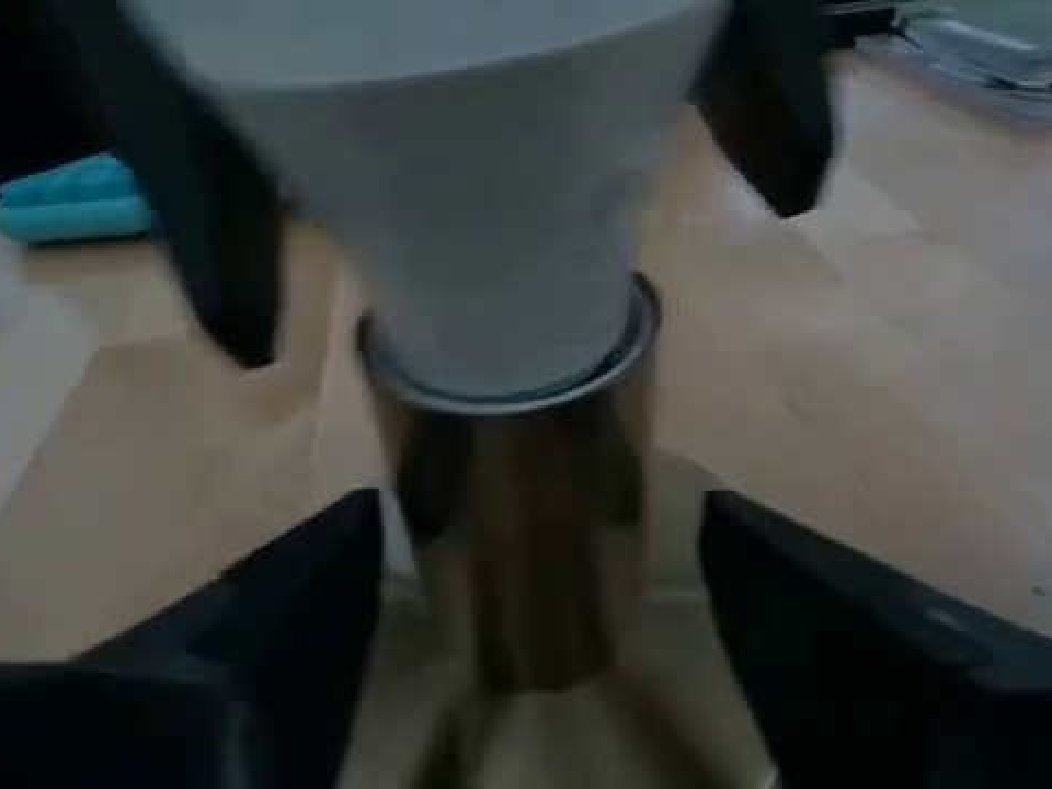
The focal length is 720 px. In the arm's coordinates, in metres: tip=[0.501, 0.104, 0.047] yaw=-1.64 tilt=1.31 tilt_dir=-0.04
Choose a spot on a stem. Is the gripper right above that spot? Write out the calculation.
Stem: pixel (511, 505)
Where the gripper would land: (541, 522)
Error right in the picture ≈ -0.004 m
Error up in the picture ≈ -0.002 m
Picture right, in the arm's axes = (cos(yaw), sin(yaw)) = (cos(-1.64), sin(-1.64)) = (-0.069, -0.998)
Picture up, in the arm's axes = (-sin(yaw), cos(yaw)) = (0.998, -0.069)
Move = error right × picture right + error up × picture up = -0.004 × (-0.069, -0.998) + (-0.002) × (0.998, -0.069) = (-0.002, 0.004) m
Target = tip + move = (0.501, 0.104) + (-0.002, 0.004) = (0.499, 0.108) m
Length of the move = √((-0.002)² + 0.004²) = 0.004 m
Lined up (within 0.02 m)? 0.004 < 0.02, so yes
